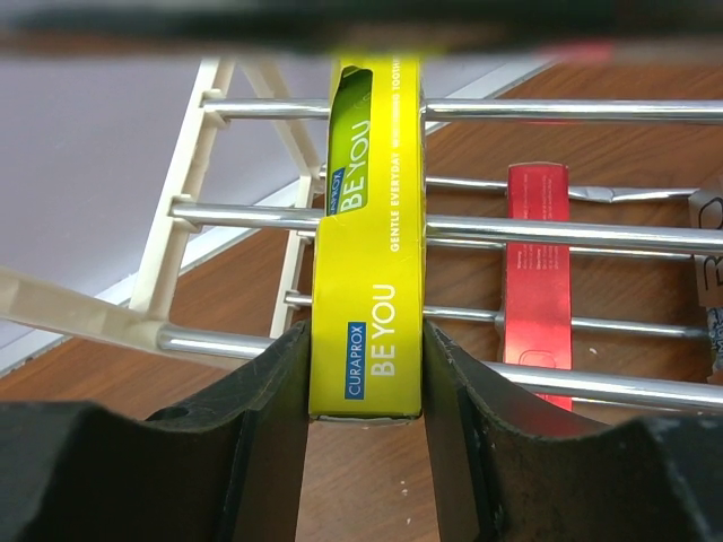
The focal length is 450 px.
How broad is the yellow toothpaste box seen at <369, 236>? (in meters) My estimate is 0.034 m.
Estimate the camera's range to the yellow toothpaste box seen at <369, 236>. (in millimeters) Somewhere near 141 mm.
